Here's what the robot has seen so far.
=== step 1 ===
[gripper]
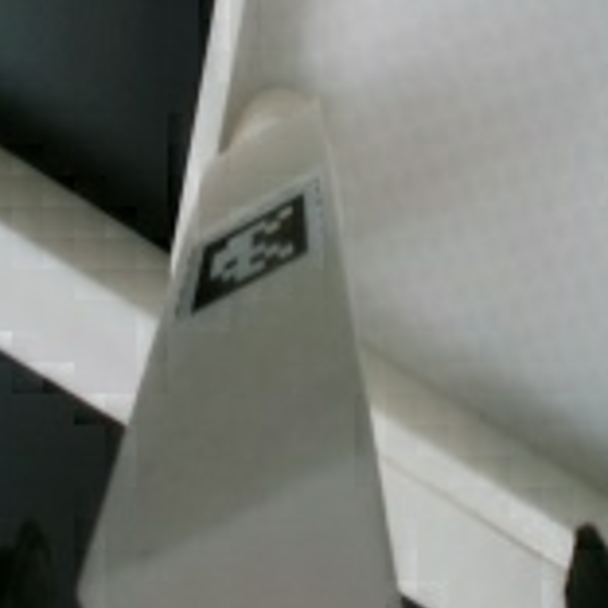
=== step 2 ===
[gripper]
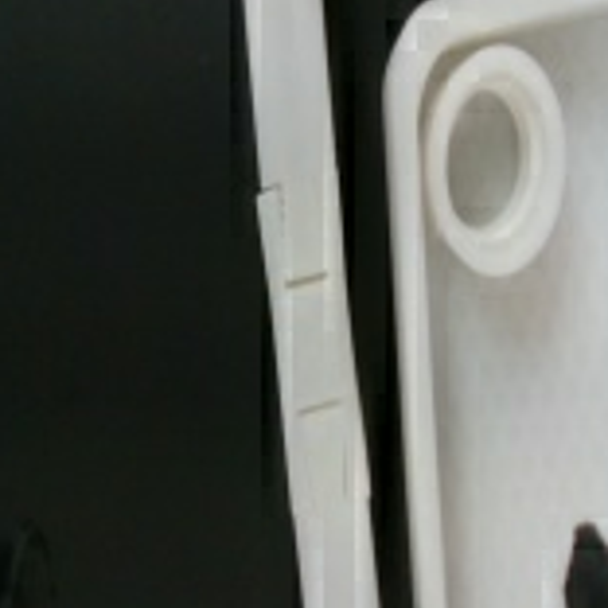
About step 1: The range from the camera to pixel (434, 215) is seven inches.
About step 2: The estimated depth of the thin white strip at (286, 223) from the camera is seven inches.
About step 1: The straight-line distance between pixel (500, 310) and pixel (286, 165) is four inches.
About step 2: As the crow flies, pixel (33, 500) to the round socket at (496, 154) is six inches.
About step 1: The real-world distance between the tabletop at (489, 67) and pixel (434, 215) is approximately one inch.
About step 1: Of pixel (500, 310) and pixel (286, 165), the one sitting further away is pixel (500, 310).
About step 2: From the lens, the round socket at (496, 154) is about seven inches away.
